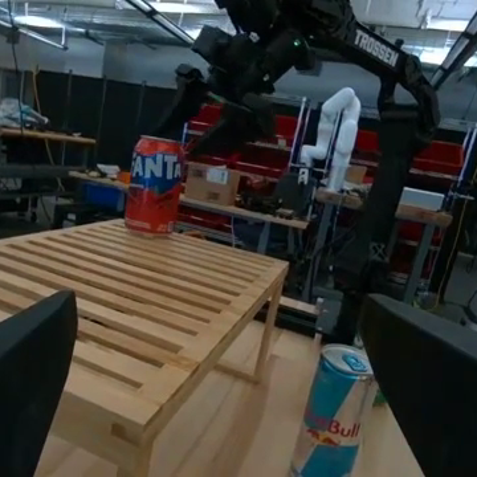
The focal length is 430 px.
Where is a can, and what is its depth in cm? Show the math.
Location: (342, 391)
Endpoints: (307, 407), (362, 422)
Apparent size = sqrt((362 - 307)^2 + (422 - 407)^2) = 57 px
Physical size: about 4.7 cm
Distance from the camera = focal length * physical size / apparent size = 430 * 4.7 / 57 = 35.5 cm
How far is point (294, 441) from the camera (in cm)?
46.8
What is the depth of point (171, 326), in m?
0.30
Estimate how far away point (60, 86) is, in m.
4.49
